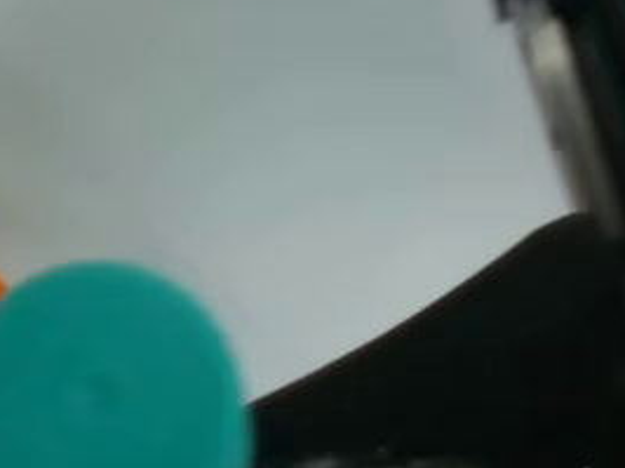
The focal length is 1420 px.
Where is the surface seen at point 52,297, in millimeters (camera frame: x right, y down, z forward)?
(-20, 5, 111)

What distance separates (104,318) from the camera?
11.1 centimetres

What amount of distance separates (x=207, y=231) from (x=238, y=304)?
2.5cm

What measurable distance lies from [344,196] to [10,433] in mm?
359

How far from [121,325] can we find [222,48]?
371mm

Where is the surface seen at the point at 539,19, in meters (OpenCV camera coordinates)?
(0.035, -0.033, 0.226)

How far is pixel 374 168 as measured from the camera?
47.0cm

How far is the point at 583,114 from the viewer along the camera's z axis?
21.6 centimetres

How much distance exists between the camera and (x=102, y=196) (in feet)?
1.42

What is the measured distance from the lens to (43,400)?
4.19 inches

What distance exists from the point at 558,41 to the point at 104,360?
0.430 feet

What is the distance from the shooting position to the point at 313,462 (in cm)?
18.4

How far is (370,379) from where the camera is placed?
18.9cm

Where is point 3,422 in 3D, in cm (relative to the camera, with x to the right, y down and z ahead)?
(-2.3, 1.4, 10.5)

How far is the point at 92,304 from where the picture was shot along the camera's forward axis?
11.1 cm

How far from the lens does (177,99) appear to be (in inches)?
18.09

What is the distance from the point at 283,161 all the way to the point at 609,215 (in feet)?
0.85
